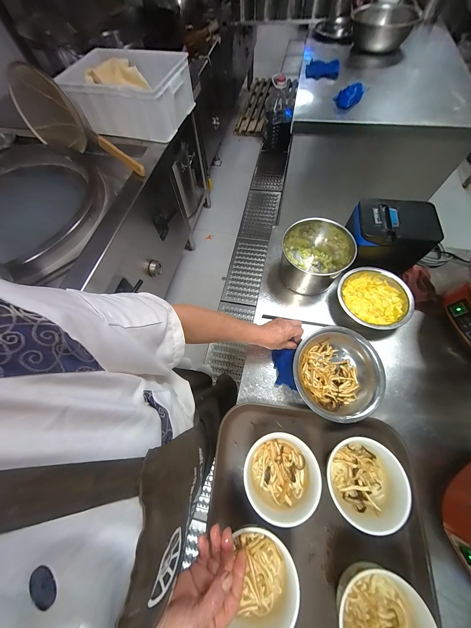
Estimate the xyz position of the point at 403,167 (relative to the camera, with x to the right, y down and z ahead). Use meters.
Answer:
(0.884, -0.771, 1.112)

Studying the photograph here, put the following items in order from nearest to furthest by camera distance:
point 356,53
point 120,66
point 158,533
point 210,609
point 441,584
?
point 158,533 < point 210,609 < point 441,584 < point 120,66 < point 356,53

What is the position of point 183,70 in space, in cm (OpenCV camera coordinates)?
(-22.8, -107.9, 93.4)

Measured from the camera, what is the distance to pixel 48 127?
3.248 ft

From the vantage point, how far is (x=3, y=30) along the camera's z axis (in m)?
1.017

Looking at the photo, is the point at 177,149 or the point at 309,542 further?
the point at 177,149

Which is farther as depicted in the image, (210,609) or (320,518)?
(320,518)

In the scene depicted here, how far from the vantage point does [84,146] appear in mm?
966

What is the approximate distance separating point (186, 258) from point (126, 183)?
0.832 meters

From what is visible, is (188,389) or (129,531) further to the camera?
(188,389)

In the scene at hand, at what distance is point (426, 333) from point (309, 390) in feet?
1.377

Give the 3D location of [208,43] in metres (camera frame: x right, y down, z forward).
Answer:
(-0.188, -1.859, 1.448)

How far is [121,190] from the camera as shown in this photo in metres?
0.921

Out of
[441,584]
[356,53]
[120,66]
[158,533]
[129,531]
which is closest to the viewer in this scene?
[129,531]

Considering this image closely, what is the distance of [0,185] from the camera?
3.160ft

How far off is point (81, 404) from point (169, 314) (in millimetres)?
178

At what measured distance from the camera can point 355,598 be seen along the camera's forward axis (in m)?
0.329

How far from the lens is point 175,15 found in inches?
52.76

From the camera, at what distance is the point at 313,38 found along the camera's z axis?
56.97 inches

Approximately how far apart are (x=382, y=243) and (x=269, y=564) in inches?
26.74

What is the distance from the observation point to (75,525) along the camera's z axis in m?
0.145

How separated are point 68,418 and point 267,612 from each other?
449 mm

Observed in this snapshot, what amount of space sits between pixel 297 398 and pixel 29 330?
479 millimetres
